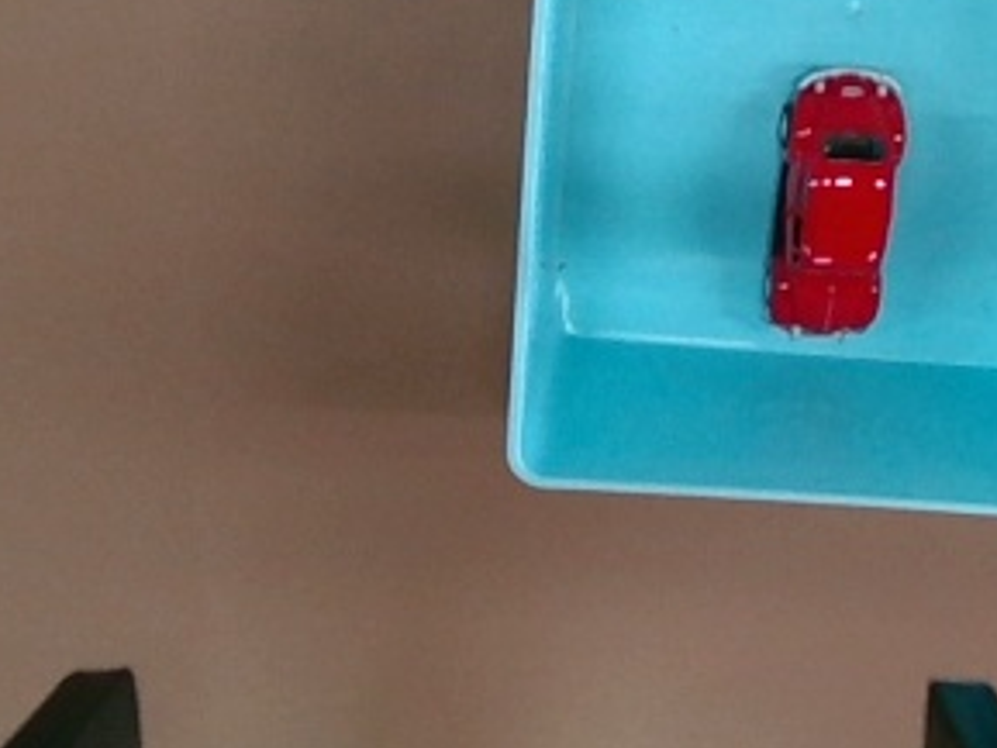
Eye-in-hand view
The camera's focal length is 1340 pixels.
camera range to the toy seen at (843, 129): 0.506 m
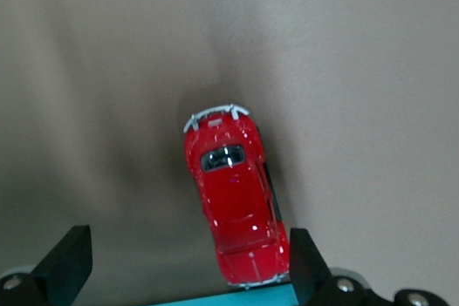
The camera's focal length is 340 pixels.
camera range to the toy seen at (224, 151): 0.176 m
